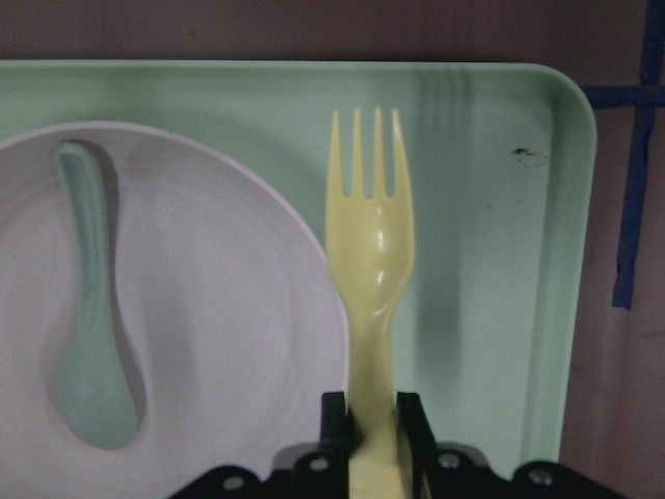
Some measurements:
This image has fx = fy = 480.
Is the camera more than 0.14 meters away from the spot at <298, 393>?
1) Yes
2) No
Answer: 1)
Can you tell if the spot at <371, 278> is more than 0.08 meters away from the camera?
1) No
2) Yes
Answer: 2)
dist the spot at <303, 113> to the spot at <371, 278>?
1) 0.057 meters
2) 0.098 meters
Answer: 2)
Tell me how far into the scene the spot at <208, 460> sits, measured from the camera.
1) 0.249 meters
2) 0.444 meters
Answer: 1)
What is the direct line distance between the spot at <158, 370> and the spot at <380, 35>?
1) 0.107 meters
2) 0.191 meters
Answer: 2)
